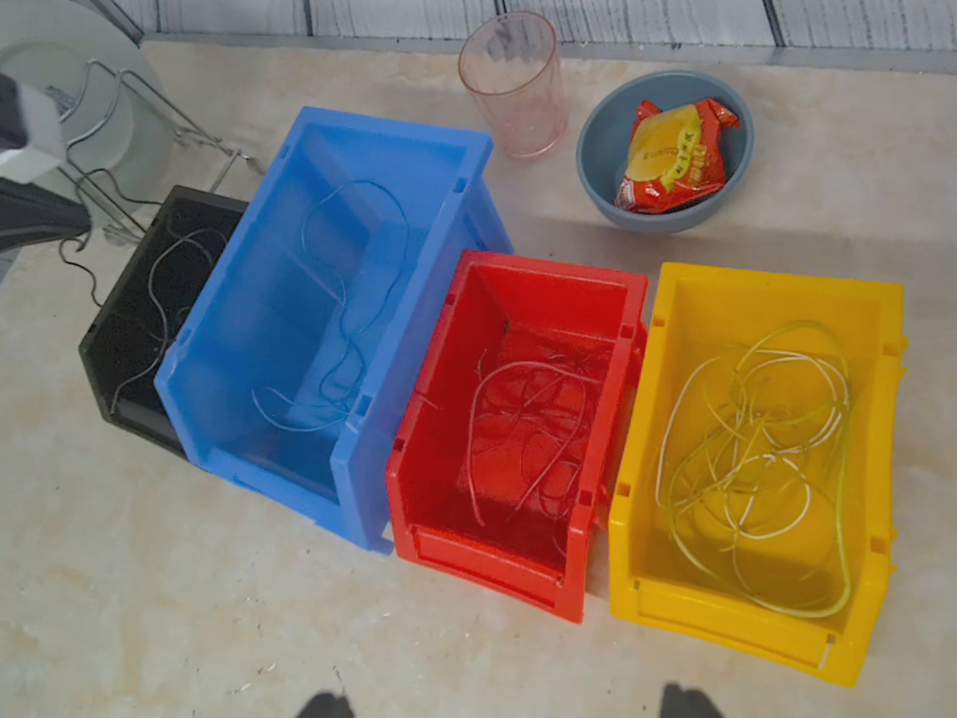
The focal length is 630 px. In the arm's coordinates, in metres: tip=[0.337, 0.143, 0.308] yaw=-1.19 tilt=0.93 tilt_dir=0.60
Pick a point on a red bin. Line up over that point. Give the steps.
Red bin: pixel (505, 457)
Going straight down, the gripper lands at: (665, 674)
Gap right in the image ≈ -0.091 m
Gap up in the image ≈ 0.119 m
Image right, in the arm's axes = (cos(yaw), sin(yaw)) = (cos(-1.19), sin(-1.19)) = (0.372, -0.928)
Image up, in the arm's axes = (-sin(yaw), cos(yaw)) = (0.928, 0.372)
Move = gap right · image right + gap up · image up = -0.091 · (0.372, -0.928) + 0.119 · (0.928, 0.372) = (0.077, 0.129) m
Target = tip + move = (0.337, 0.143) + (0.077, 0.129) = (0.414, 0.272) m
Distance to move = √(0.077² + 0.129²) = 0.150 m
Lined up before moving (within 0.02 m)? 0.150 ≥ 0.02, so no
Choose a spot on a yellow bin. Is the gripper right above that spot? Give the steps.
Yellow bin: pixel (719, 311)
Going straight down, the gripper lands at: (665, 674)
Gap right in the image ≈ 0.051 m
Gap up in the image ≈ 0.174 m
Image right, in the arm's axes = (cos(yaw), sin(yaw)) = (cos(-1.19), sin(-1.19)) = (0.372, -0.928)
Image up, in the arm's axes = (-sin(yaw), cos(yaw)) = (0.928, 0.372)
Move = gap right · image right + gap up · image up = 0.051 · (0.372, -0.928) + 0.174 · (0.928, 0.372) = (0.180, 0.017) m
Target = tip + move = (0.337, 0.143) + (0.180, 0.017) = (0.517, 0.160) m
Distance to move = √(0.180² + 0.017²) = 0.181 m
Lined up (within 0.02 m)? 0.181 ≥ 0.02, so no
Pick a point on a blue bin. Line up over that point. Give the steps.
Blue bin: pixel (291, 366)
Going straight down, the gripper lands at: (665, 674)
Gap right in the image ≈ -0.251 m
Gap up in the image ≈ 0.189 m
Image right, in the arm's axes = (cos(yaw), sin(yaw)) = (cos(-1.19), sin(-1.19)) = (0.372, -0.928)
Image up, in the arm's axes = (-sin(yaw), cos(yaw)) = (0.928, 0.372)
Move = gap right · image right + gap up · image up = -0.251 · (0.372, -0.928) + 0.189 · (0.928, 0.372) = (0.082, 0.303) m
Target = tip + move = (0.337, 0.143) + (0.082, 0.303) = (0.419, 0.446) m
Distance to move = √(0.082² + 0.303²) = 0.314 m
Lined up before moving (within 0.02 m)? 0.314 ≥ 0.02, so no
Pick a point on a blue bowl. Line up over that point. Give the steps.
Blue bowl: pixel (675, 87)
Going straight down, the gripper lands at: (665, 674)
Gap right in the image ≈ 0.044 m
Gap up in the image ≈ 0.351 m
Image right, in the arm's axes = (cos(yaw), sin(yaw)) = (cos(-1.19), sin(-1.19)) = (0.372, -0.928)
Image up, in the arm's axes = (-sin(yaw), cos(yaw)) = (0.928, 0.372)
Move = gap right · image right + gap up · image up = 0.044 · (0.372, -0.928) + 0.351 · (0.928, 0.372) = (0.342, 0.090) m
Target = tip + move = (0.337, 0.143) + (0.342, 0.090) = (0.679, 0.233) m
Distance to move = √(0.342² + 0.090²) = 0.354 m
Lined up before moving (within 0.02 m)? 0.354 ≥ 0.02, so no
